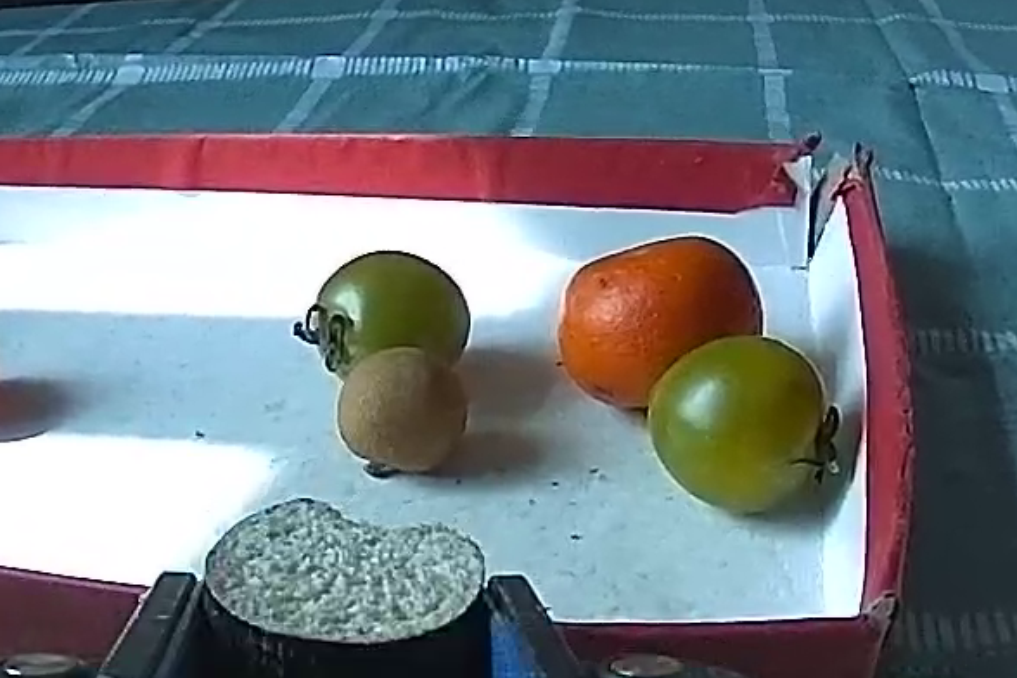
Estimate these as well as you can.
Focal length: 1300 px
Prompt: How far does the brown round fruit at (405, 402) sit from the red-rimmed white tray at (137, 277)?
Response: About 13.1 centimeters

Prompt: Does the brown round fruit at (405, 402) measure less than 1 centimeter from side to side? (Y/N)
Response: N

